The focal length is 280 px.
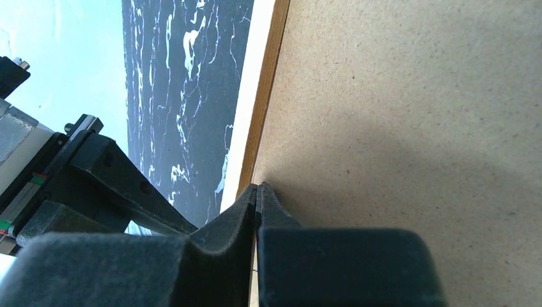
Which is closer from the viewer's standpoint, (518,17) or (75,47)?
(518,17)

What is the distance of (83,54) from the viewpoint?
0.447 metres

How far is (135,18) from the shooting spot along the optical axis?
1.165ft

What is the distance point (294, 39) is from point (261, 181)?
76 millimetres

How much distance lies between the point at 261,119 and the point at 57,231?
11.2cm

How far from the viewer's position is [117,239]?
33 mm

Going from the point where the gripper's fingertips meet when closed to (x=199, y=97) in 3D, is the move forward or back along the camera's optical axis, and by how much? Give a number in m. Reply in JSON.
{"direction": "forward", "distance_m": 0.085}

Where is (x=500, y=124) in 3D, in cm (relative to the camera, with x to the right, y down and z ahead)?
(5.7, -0.8, 6.8)

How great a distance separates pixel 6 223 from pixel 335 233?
15.8 cm

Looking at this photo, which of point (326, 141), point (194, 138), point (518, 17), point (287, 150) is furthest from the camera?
point (194, 138)

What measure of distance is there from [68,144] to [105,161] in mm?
22

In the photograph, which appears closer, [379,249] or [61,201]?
[379,249]

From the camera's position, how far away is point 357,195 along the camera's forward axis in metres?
0.106

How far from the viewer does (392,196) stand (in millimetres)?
94

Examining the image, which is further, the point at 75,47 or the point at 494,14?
the point at 75,47

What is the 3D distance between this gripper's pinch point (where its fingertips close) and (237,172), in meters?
0.017

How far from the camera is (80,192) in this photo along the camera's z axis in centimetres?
15.5

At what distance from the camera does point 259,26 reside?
0.125m

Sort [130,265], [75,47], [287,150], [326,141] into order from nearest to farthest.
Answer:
[130,265]
[326,141]
[287,150]
[75,47]

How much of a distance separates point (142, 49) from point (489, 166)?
38.6 centimetres

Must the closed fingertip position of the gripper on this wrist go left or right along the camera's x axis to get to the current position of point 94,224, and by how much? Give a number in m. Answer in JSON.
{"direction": "left", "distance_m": 0.087}

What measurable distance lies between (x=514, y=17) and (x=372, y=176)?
0.187 feet

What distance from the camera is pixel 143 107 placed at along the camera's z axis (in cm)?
39.4

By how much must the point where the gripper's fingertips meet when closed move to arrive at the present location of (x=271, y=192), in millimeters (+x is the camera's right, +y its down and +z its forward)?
(8, -1, -25)

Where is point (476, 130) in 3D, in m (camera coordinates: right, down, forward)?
(0.054, -0.007, 0.072)

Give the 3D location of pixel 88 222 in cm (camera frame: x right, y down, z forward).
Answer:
(-9.6, 3.5, 14.4)

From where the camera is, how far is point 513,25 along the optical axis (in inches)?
2.48
